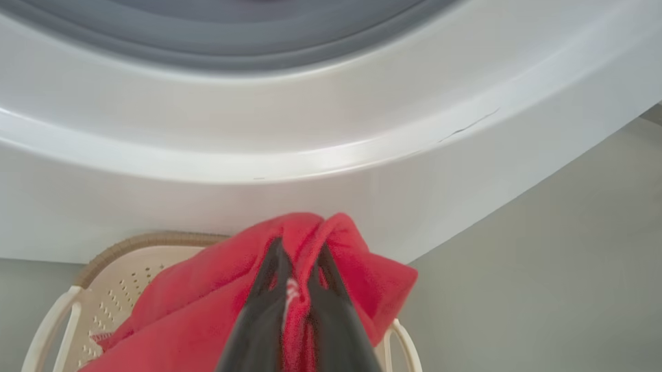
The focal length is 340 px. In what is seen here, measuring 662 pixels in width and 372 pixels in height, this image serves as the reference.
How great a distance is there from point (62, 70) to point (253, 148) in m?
0.124

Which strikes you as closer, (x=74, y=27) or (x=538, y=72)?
(x=74, y=27)

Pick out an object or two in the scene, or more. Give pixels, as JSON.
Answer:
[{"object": "red fabric", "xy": [168, 370]}, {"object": "basket", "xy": [38, 356]}]

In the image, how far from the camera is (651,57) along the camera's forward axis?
206 mm

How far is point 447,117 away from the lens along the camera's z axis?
0.228 metres

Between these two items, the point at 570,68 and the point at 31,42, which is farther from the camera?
the point at 570,68

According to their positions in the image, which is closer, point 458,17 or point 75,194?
point 458,17

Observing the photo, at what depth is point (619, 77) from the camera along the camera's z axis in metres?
0.215

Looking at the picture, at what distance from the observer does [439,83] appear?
22.1cm

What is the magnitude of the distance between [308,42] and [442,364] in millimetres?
483

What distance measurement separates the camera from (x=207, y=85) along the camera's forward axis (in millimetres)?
204

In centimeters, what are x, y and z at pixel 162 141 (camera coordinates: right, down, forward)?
(-12.1, -3.2, 23.0)

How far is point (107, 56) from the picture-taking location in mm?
179

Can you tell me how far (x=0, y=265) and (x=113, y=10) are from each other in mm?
357

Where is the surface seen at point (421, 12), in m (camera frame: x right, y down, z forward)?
(0.047, -0.091, 0.188)

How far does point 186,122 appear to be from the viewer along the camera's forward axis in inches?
8.76

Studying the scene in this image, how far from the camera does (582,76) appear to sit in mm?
211

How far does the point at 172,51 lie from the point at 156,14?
0.065ft
